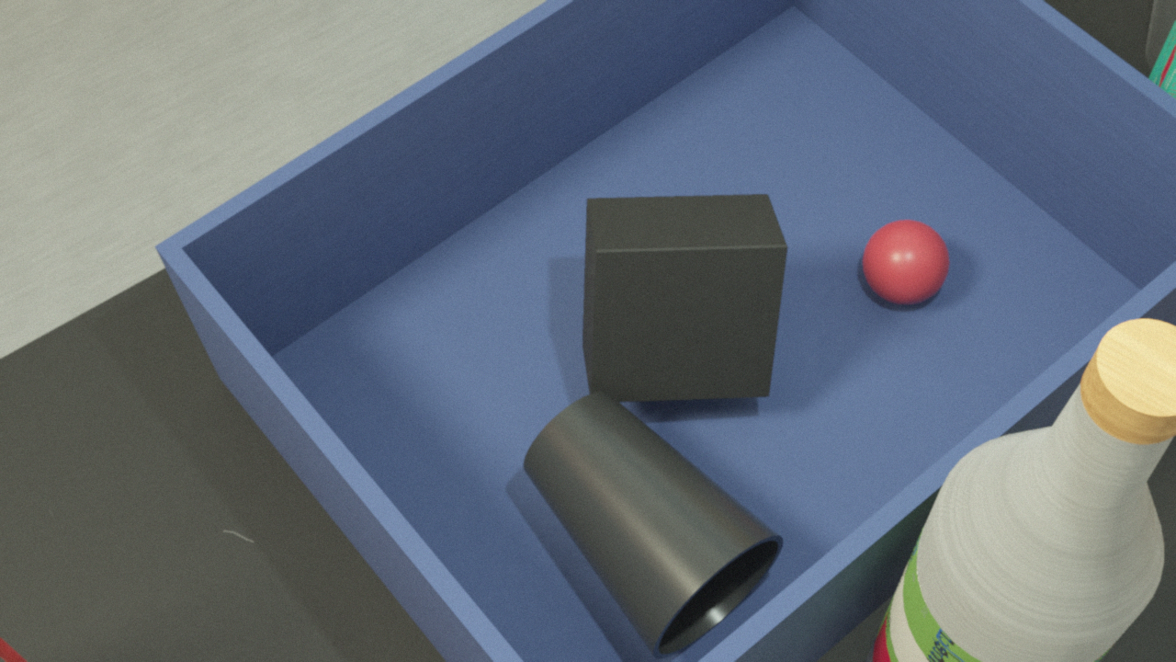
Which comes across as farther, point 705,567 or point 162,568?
point 162,568

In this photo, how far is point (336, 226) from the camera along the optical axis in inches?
27.96

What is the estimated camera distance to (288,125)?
1746 mm

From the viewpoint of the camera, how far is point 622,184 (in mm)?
800

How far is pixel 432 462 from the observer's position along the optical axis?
2.356 ft

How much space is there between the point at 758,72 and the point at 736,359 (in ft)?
0.738

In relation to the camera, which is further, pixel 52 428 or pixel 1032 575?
pixel 52 428

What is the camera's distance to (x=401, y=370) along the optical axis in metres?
0.744

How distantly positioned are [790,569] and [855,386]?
104mm

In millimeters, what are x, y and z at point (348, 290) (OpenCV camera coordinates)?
(-123, -21, 755)

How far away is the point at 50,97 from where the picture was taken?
1.776 meters

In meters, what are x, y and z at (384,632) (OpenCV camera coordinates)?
(-0.094, 0.138, 0.678)

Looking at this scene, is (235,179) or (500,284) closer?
(500,284)

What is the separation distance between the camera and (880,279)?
73.3 cm

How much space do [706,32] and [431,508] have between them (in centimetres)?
30.8

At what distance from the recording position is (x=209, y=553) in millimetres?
700

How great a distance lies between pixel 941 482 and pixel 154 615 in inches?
14.31
